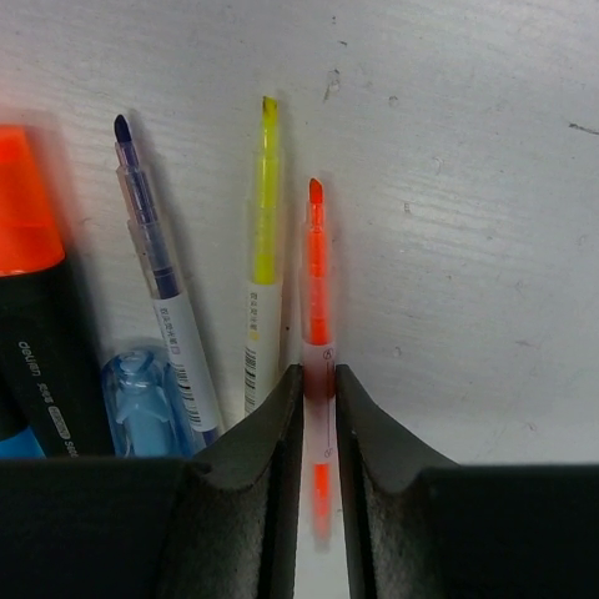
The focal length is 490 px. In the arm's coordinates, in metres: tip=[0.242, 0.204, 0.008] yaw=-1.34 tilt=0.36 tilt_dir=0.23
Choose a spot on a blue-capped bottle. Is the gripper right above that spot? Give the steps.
Blue-capped bottle: at (149, 423)
Going straight down, the gripper lands at: (319, 366)
Error right in the picture ≈ -0.053 m
Error up in the picture ≈ -0.015 m
Picture right, in the arm's axes = (cos(yaw), sin(yaw)) = (cos(-1.34), sin(-1.34)) = (0.229, -0.973)
Picture up, in the arm's axes = (-sin(yaw), cos(yaw)) = (0.973, 0.229)
Move = error right × picture right + error up × picture up = -0.053 × (0.229, -0.973) + (-0.015) × (0.973, 0.229) = (-0.027, 0.048) m
Target = tip + move = (0.242, 0.204) + (-0.027, 0.048) = (0.215, 0.252) m
Length of the move = √((-0.027)² + 0.048²) = 0.055 m
Lined up (within 0.02 m)? 0.055 ≥ 0.02, so no
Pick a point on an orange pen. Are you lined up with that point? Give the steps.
Orange pen: at (318, 336)
Going straight down, the gripper lands at: (319, 366)
Error right in the picture ≈ 0.000 m
Error up in the picture ≈ 0.012 m
Picture right, in the arm's axes = (cos(yaw), sin(yaw)) = (cos(-1.34), sin(-1.34)) = (0.229, -0.973)
Picture up, in the arm's axes = (-sin(yaw), cos(yaw)) = (0.973, 0.229)
Move = error right × picture right + error up × picture up = 0.000 × (0.229, -0.973) + 0.012 × (0.973, 0.229) = (0.012, 0.003) m
Target = tip + move = (0.242, 0.204) + (0.012, 0.003) = (0.254, 0.207) m
Length of the move = √(0.012² + 0.003²) = 0.012 m
Lined up (within 0.02 m)? 0.012 < 0.02, so yes
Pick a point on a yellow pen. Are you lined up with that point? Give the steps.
Yellow pen: at (266, 268)
Going straight down, the gripper lands at: (319, 366)
Error right in the picture ≈ -0.015 m
Error up in the picture ≈ 0.034 m
Picture right, in the arm's axes = (cos(yaw), sin(yaw)) = (cos(-1.34), sin(-1.34)) = (0.229, -0.973)
Picture up, in the arm's axes = (-sin(yaw), cos(yaw)) = (0.973, 0.229)
Move = error right × picture right + error up × picture up = -0.015 × (0.229, -0.973) + 0.034 × (0.973, 0.229) = (0.030, 0.022) m
Target = tip + move = (0.242, 0.204) + (0.030, 0.022) = (0.272, 0.226) m
Length of the move = √(0.030² + 0.022²) = 0.037 m
Lined up (within 0.02 m)? 0.037 ≥ 0.02, so no
